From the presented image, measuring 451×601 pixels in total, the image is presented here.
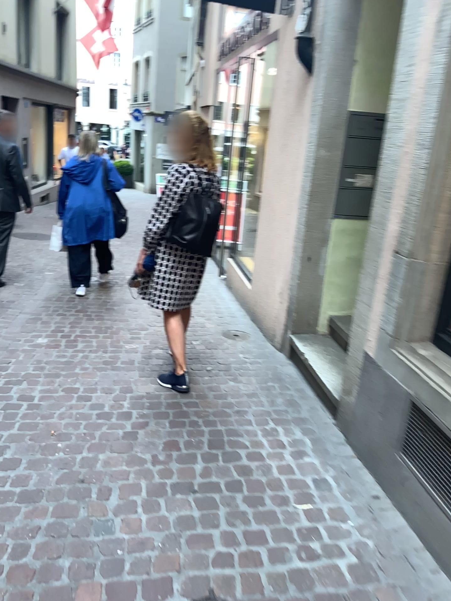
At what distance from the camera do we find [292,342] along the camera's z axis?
11.7 ft

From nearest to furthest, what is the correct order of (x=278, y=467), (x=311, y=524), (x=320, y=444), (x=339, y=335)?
(x=311, y=524) < (x=278, y=467) < (x=320, y=444) < (x=339, y=335)

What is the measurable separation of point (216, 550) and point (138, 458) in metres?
0.67

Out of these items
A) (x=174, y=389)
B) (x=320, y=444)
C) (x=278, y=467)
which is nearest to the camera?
(x=278, y=467)

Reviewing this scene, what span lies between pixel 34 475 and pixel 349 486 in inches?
54.2

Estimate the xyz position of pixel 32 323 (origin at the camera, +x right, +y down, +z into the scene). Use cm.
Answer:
(-159, 19, 415)

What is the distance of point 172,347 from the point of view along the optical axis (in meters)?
3.07

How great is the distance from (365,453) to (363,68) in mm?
2257

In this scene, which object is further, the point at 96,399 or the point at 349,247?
the point at 349,247

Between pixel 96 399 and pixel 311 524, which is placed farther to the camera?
pixel 96 399

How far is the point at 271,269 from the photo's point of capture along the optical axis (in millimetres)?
4118

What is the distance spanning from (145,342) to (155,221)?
4.33 ft

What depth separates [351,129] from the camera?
3219mm

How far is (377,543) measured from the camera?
1.91 m

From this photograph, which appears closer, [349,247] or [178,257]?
[178,257]

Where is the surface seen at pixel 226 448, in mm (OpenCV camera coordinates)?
(4, 730, 2491)

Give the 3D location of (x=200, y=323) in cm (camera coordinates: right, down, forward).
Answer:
(-22, 20, 446)

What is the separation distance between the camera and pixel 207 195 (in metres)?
2.88

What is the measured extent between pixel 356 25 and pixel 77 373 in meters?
2.77

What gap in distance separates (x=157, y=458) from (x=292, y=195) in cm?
222

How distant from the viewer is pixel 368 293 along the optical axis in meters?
2.38

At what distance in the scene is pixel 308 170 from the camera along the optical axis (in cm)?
326

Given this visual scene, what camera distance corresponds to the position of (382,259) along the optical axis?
89.6 inches
